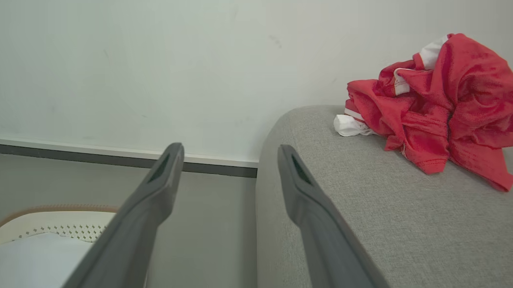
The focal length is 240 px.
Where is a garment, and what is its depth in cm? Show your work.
Pixel: (448, 105)
Edges: (414, 162), (482, 45)
Size in pixels = sqrt((482 - 414)^2 + (162 - 45)^2) = 135 px
Real size: about 15.1 cm
Depth = focal length * real size / size in pixels = 240 * 15.1 / 135 = 26.8 cm
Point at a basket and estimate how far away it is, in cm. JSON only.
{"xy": [76, 221], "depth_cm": 48.5}
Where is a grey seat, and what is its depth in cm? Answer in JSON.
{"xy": [453, 234], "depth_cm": 21.9}
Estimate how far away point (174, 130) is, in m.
0.72
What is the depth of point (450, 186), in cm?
26.7
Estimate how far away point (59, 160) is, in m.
0.81
